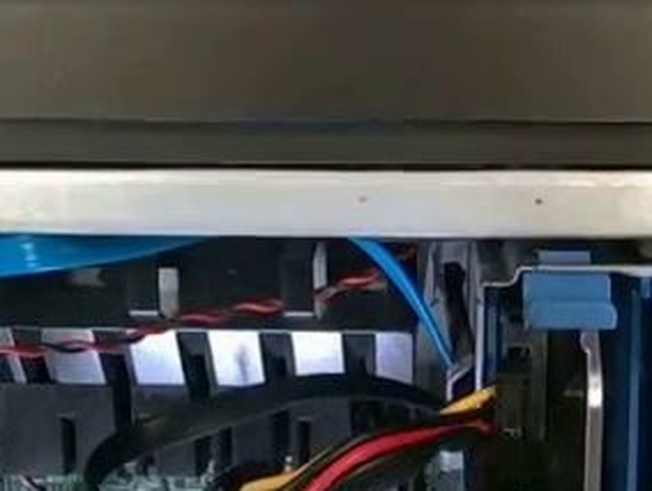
What's the range from the camera to pixel <567, 411>, in inches? 6.7 inches
How far is pixel <362, 3> from where the picture was taken, in inches? 5.6 inches
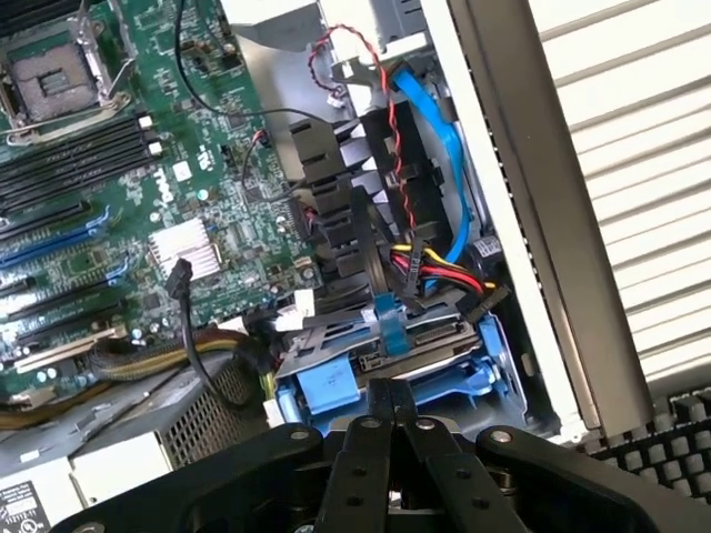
What's the range from the camera to pixel <117, 509>, in inches? 3.0 inches
How far is pixel <567, 104> from where the picture was taken, in inches? 14.3 inches
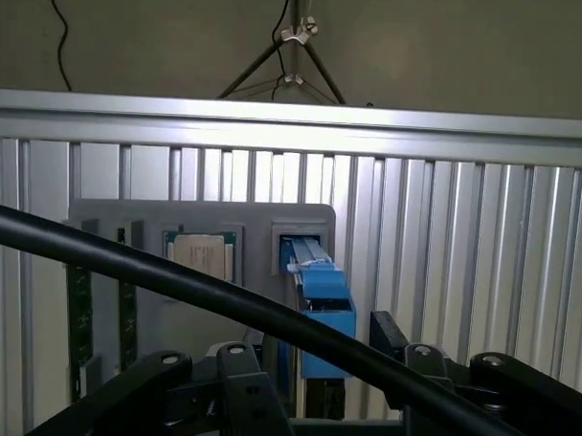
What's the range from the camera to pixel <210, 106>, in inches? 11.5 inches
How far is pixel <346, 263> from where the picture was taken, in inches? 11.9 inches
